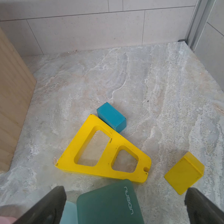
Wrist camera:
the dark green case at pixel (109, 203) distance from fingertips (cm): 7.1
